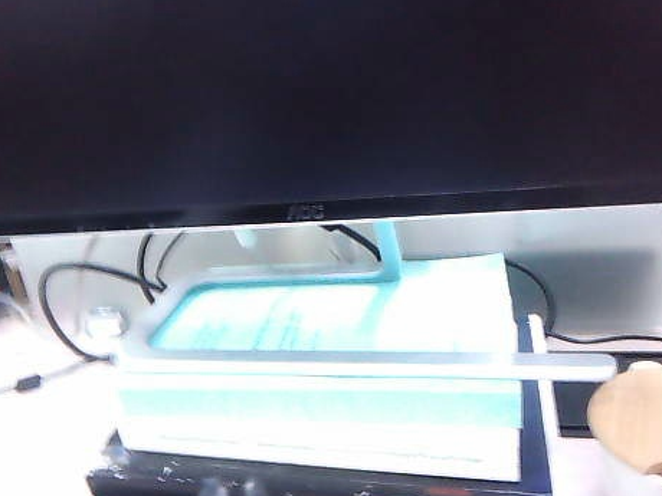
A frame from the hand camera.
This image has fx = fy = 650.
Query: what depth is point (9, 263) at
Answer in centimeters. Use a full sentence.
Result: From the viewpoint of this photo, point (9, 263) is 76.4 cm away.
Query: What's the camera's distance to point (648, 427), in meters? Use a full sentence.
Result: Seen from the camera, point (648, 427) lies at a depth of 0.358 m.
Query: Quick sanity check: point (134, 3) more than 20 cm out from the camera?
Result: yes
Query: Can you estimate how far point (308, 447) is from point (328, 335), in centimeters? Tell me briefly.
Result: Straight-line distance, point (328, 335) to point (308, 447): 7.8 cm.
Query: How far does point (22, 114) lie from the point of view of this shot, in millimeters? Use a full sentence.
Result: In this image, the depth of point (22, 114) is roughly 426 mm.
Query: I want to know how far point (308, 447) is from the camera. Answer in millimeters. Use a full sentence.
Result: Along the camera's viewing axis, point (308, 447) is 405 mm out.
